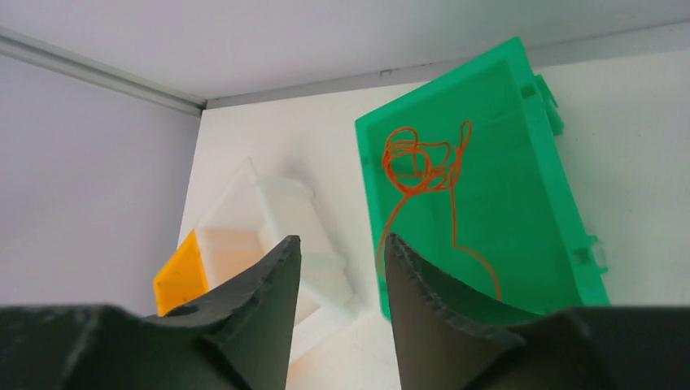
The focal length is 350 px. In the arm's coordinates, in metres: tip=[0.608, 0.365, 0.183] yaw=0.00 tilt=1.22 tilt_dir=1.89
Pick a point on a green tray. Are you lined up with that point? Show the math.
Green tray: at (521, 227)
Going straight down, the gripper lands at: (480, 255)
Gap right in the image ≈ 0.031 m
Gap up in the image ≈ 0.018 m
Image right, in the arm's axes = (cos(yaw), sin(yaw)) = (cos(0.00), sin(0.00)) = (1.000, 0.000)
Image up, in the arm's axes = (-sin(yaw), cos(yaw)) = (0.000, 1.000)
Move = gap right × image right + gap up × image up = 0.031 × (1.000, 0.000) + 0.018 × (0.000, 1.000) = (0.031, 0.018) m
New position = tip + move = (0.608, 0.365) + (0.031, 0.018) = (0.639, 0.383) m
Distance to move = √(0.031² + 0.018²) = 0.036 m
Lined up (within 0.02 m)? 0.036 ≥ 0.02, so no
